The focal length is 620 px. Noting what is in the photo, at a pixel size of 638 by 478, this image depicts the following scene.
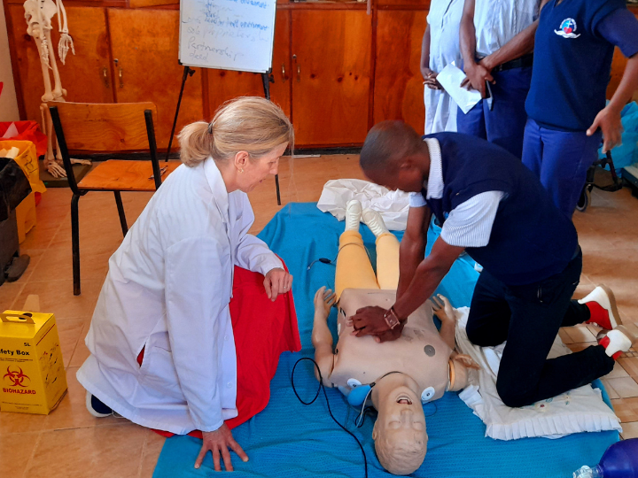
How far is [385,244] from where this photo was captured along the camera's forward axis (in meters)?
2.63

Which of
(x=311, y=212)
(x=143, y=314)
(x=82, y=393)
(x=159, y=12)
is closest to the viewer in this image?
(x=143, y=314)

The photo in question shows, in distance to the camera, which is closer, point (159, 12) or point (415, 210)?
point (415, 210)

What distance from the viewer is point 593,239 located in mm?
3183

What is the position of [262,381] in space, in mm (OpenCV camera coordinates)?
(-175, 444, 1940)

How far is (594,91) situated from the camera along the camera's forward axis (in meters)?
2.14

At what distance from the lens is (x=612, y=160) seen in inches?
141

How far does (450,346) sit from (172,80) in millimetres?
2905

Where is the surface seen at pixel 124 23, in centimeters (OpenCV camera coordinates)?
(-123, -137, 400)

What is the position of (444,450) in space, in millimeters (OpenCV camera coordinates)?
(371, 625, 1806)

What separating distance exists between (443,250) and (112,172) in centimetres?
179

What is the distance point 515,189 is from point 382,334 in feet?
2.06

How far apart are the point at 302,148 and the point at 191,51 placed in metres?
1.30

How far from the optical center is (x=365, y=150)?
1525mm

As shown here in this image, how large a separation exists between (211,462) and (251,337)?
0.37 meters

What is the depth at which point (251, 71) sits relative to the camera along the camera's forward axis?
11.1 ft

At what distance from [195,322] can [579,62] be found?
5.09 feet

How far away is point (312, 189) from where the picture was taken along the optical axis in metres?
3.80

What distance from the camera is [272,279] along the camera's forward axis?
6.14 feet

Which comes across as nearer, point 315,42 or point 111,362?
point 111,362

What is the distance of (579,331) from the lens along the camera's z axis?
236 centimetres

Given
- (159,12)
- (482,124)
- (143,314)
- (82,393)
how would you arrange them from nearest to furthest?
(143,314), (82,393), (482,124), (159,12)
